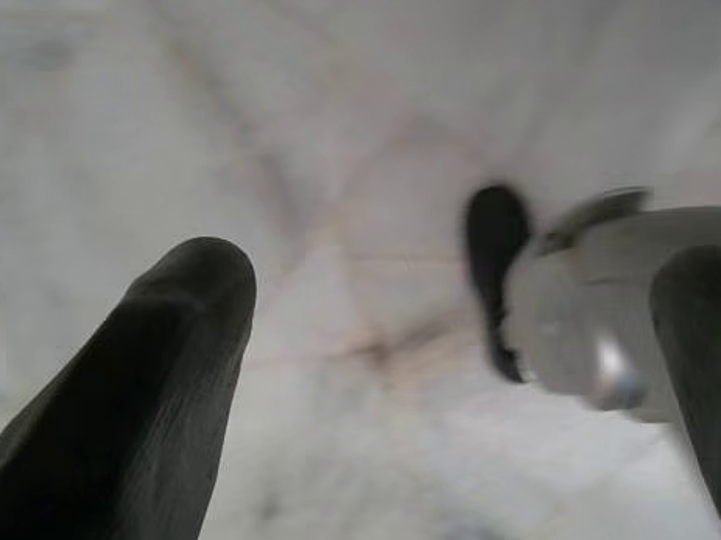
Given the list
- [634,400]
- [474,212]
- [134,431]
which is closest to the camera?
[134,431]

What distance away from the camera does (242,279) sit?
0.098 m

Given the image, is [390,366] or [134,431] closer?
[134,431]

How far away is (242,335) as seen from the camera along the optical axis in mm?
99

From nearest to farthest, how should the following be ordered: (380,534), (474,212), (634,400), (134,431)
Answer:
1. (134,431)
2. (634,400)
3. (474,212)
4. (380,534)

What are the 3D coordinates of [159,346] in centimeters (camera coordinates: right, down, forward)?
(-2.2, 0.8, 7.2)

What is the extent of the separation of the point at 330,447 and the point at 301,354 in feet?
0.330

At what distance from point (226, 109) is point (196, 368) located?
0.563 metres

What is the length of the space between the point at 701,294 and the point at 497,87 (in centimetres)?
51.6

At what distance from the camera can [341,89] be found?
586 millimetres

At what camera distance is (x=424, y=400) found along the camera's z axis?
0.628 metres

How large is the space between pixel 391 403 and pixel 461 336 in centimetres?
9.8

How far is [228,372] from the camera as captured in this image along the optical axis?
9.1cm

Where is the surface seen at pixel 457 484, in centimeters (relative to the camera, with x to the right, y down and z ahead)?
(9.8, 21.6, 63.7)

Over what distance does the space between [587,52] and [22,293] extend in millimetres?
605

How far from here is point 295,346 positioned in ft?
2.092

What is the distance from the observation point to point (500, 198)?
1.900 ft

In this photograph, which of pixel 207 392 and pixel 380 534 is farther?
pixel 380 534

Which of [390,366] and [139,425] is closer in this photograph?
[139,425]

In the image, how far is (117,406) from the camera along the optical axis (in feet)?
0.212

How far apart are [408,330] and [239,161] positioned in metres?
0.231

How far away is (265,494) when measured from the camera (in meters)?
0.667

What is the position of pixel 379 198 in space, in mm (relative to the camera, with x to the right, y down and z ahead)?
(19, -68, 601)
